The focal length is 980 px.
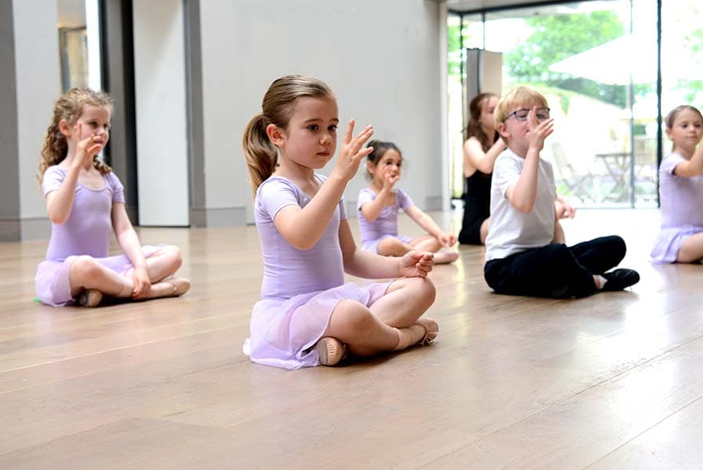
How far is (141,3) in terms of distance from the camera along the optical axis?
9267 millimetres

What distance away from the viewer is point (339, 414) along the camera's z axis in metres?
1.74

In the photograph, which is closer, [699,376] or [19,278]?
[699,376]

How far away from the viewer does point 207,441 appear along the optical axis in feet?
5.17

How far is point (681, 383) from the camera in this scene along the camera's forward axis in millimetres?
1917

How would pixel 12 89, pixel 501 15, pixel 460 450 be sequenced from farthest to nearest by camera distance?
pixel 501 15, pixel 12 89, pixel 460 450

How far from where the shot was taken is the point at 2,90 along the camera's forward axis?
7295 millimetres

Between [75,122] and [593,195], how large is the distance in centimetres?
1009

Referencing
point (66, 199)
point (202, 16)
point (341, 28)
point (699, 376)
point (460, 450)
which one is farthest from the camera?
point (341, 28)

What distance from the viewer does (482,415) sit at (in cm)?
170

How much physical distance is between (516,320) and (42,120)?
551 centimetres

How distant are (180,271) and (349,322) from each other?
8.61 ft

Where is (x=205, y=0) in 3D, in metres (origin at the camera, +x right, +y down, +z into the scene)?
(-1.34, -2.15, 8.98)

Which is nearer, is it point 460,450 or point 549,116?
point 460,450

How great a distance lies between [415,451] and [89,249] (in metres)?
2.51

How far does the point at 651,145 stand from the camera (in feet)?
39.6

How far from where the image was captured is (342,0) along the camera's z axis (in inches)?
418

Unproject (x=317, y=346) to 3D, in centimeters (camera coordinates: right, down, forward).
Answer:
(-8, 25, 223)

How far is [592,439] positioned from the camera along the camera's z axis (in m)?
1.52

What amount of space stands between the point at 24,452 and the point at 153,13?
8198mm

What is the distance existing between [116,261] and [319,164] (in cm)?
165

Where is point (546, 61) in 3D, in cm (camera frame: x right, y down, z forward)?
(254, -226, 1281)

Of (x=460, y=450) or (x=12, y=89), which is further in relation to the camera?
(x=12, y=89)
